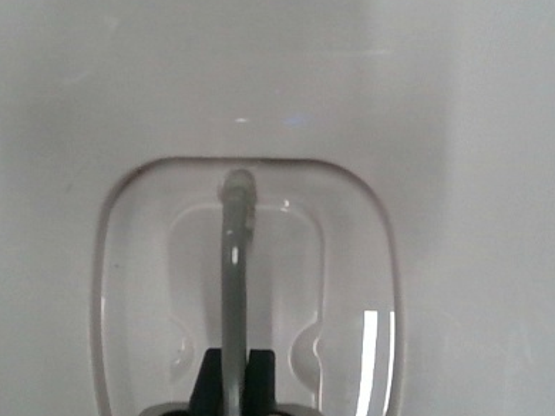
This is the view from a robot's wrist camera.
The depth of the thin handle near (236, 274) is 6.3in.
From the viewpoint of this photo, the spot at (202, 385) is 5.5in away.
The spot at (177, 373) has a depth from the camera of 7.1in.
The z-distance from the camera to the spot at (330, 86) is 6.1in.
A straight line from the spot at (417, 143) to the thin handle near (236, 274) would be 2.5in long.
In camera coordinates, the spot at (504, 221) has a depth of 6.3in.
